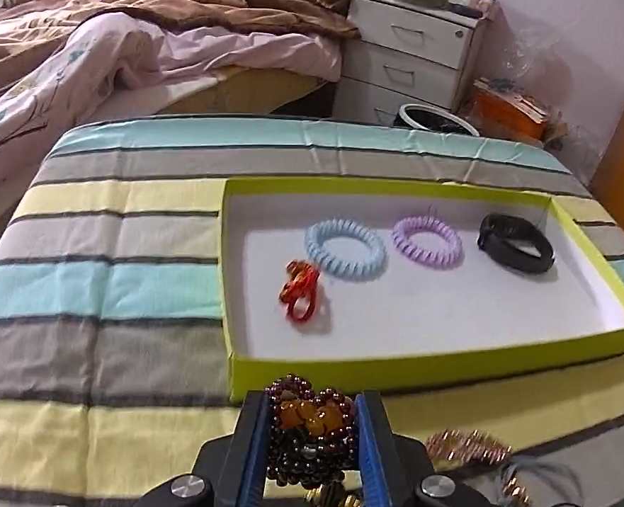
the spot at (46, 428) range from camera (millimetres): 161
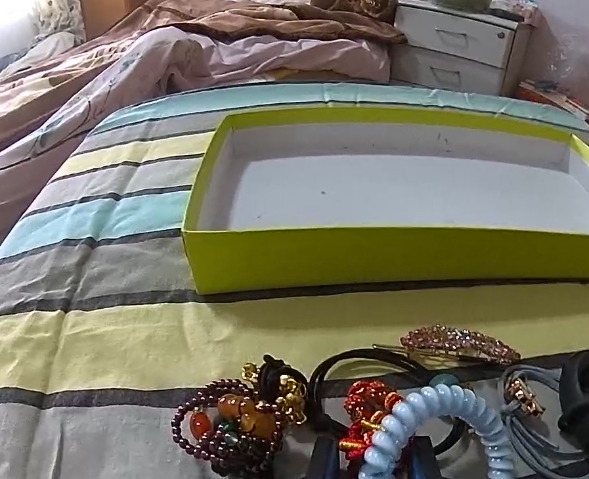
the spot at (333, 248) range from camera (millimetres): 164
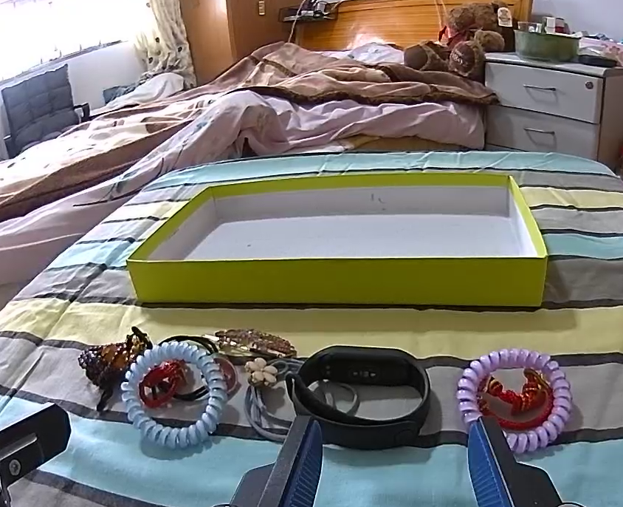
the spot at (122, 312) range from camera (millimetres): 309
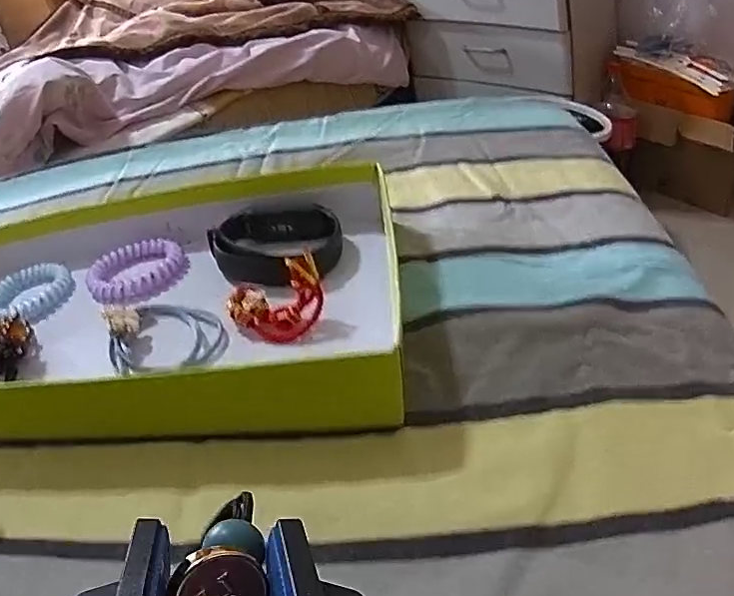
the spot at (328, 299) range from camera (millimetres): 270
